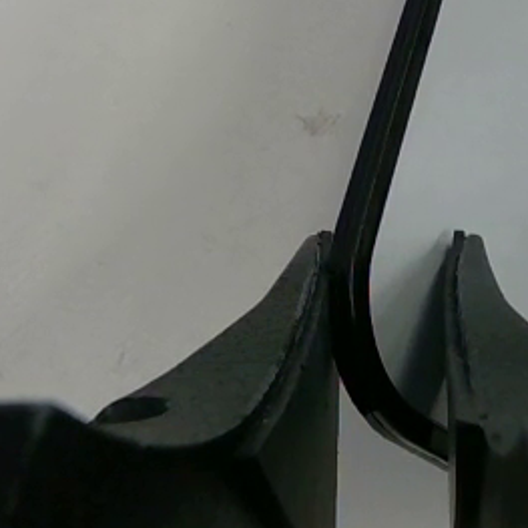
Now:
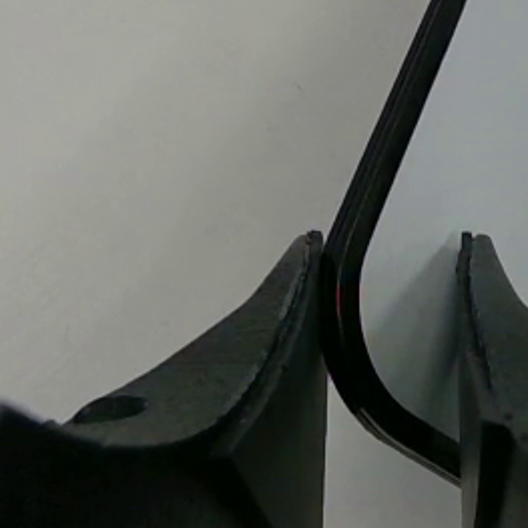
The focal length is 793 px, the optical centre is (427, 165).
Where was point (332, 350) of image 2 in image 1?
on the gripper
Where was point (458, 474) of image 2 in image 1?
on the gripper
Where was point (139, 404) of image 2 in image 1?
on the gripper
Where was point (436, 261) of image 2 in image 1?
moved
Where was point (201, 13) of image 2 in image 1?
out of view
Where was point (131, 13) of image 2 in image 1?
out of view
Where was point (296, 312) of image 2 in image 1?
on the gripper
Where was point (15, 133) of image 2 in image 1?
out of view
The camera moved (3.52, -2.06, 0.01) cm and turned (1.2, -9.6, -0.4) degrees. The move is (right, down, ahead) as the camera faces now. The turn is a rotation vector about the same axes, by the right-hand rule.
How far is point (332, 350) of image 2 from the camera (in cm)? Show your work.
Match in image 1: it moves with the camera, so can't triangulate
Depth by eye ~ 9.2 cm
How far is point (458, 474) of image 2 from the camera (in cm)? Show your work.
Match in image 1: it moves with the camera, so can't triangulate
Depth by eye ~ 3.2 cm
